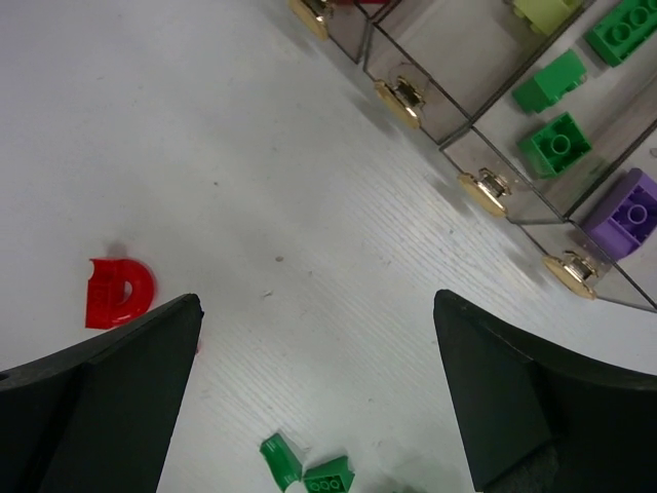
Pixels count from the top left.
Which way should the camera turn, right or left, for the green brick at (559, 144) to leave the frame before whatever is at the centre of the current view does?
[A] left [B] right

A

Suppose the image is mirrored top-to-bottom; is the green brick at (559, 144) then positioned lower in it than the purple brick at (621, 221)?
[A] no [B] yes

B

